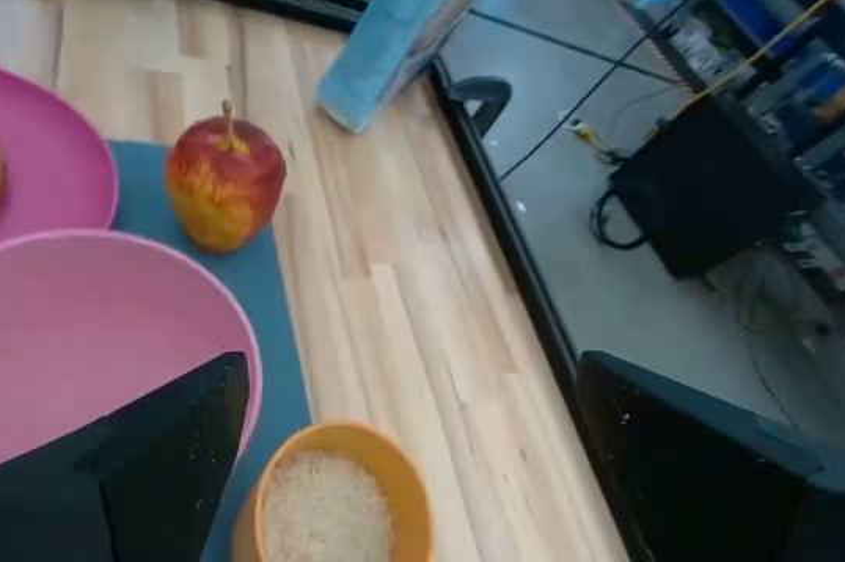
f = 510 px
What's the left-right separation from the fingertips to the bowl seen at <46, 343>? Roughly is fine. About 0.18 m left, I think.
Along the gripper's forward direction, how far do the fingertips have left to the bowl seen at <46, 343>? Roughly is fine. The bowl seen at <46, 343> is 0.14 m ahead.
